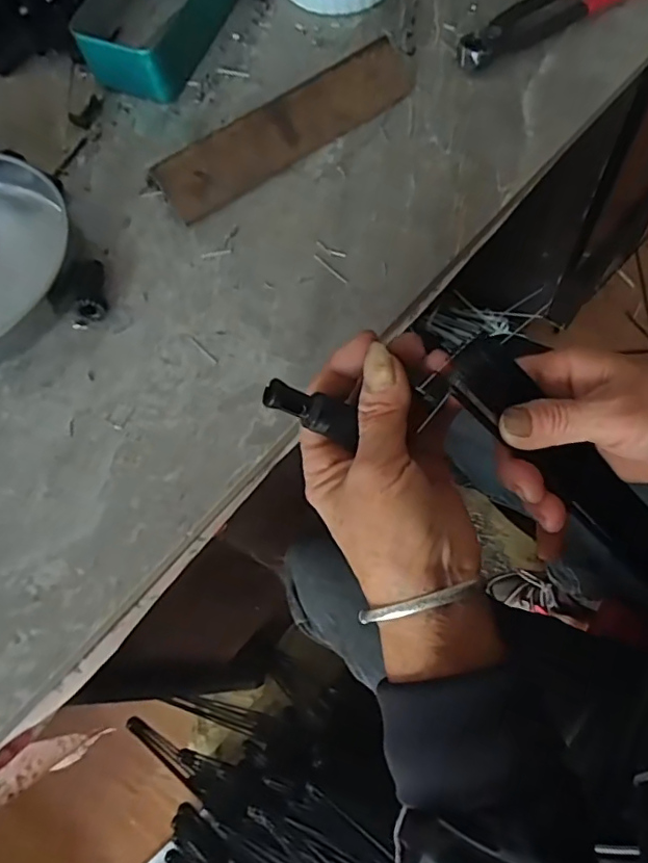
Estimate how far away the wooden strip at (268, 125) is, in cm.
37.8
